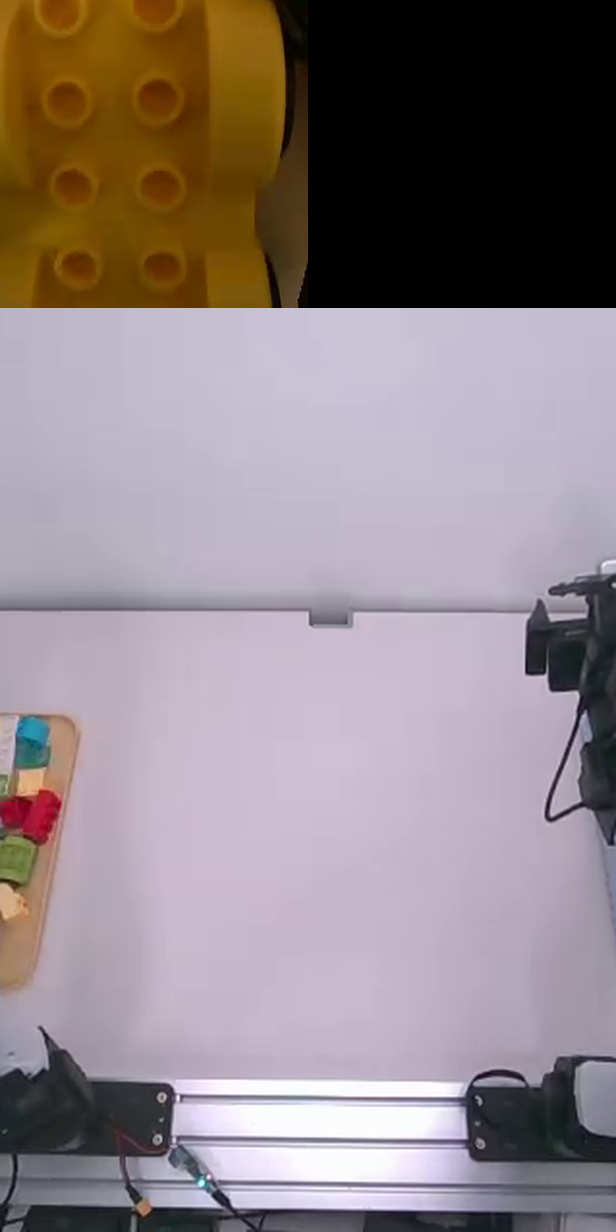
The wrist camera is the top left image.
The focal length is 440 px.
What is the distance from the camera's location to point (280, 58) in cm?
7.0

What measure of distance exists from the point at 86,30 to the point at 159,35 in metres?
0.013

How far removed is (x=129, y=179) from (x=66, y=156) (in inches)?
0.49

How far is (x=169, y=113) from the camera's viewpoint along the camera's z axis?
76 millimetres

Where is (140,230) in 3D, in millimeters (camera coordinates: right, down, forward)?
(-3, 14, 83)

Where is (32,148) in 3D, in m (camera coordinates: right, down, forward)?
(-0.022, -0.001, 0.078)

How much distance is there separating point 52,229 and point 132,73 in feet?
0.109

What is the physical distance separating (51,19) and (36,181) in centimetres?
3.0

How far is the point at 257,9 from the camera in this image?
7.3 cm

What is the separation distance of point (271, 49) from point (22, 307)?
6.1 cm

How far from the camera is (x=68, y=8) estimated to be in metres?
0.074

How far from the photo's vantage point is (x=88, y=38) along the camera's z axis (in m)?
0.075

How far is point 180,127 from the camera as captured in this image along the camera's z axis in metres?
0.078

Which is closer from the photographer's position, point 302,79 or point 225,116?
point 225,116

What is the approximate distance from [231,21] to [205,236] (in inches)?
1.53

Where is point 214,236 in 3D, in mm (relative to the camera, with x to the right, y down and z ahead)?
(11, 15, 83)

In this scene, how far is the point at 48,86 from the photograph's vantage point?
0.246 ft

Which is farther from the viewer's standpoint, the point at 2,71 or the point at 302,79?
the point at 302,79

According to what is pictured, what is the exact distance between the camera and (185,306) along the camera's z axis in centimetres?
8.5

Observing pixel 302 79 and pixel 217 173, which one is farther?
pixel 302 79

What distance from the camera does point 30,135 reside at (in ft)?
0.259
